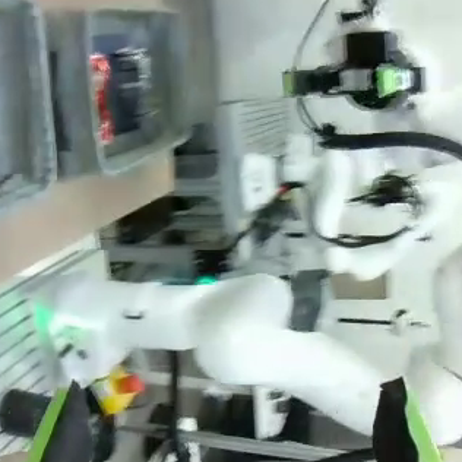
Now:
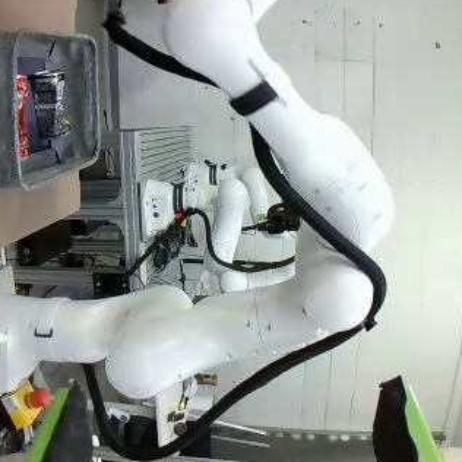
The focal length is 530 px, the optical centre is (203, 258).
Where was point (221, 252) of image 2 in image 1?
[323, 226]
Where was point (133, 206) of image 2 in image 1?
[232, 182]
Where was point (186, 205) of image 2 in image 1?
[287, 178]
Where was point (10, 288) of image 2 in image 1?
[103, 273]
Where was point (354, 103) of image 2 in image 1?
[456, 69]
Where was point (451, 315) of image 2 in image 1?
out of view
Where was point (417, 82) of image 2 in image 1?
out of view
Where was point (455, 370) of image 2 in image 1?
out of view
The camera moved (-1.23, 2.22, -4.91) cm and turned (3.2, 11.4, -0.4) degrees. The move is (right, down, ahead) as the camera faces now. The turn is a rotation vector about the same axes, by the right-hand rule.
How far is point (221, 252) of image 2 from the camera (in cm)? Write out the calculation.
Match in image 1: (323, 226)
Lens distortion: small
With the camera's turn undone = (323, 226) rotated by (-3.2, -11.4, 0.4) degrees = (216, 257)
Shift in x = 216 − 221 = -5 px, too small to triangulate
Depth ≈ 194.4 cm
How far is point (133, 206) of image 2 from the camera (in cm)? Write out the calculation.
Match in image 1: (232, 182)
Lens distortion: small
With the camera's turn undone = (232, 182) rotated by (-3.2, -11.4, 0.4) degrees = (127, 211)
Shift in x = 127 − 133 = -6 px, too small to triangulate
Depth ≈ 194.5 cm
